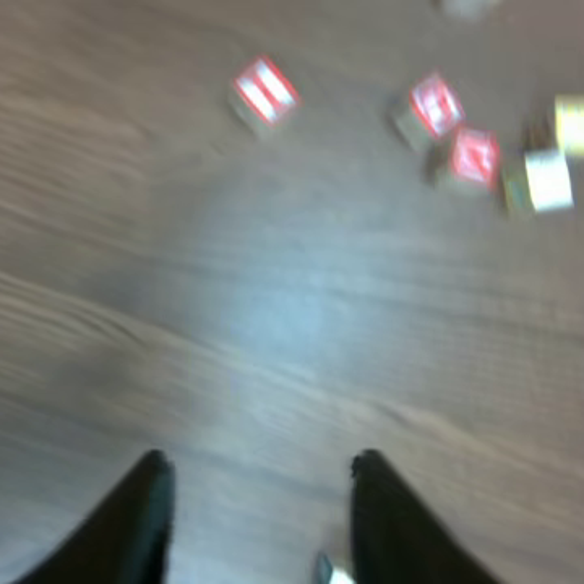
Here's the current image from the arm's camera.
The distance from the fingertips to the red-faced block at 427,114 is 31.7 cm.
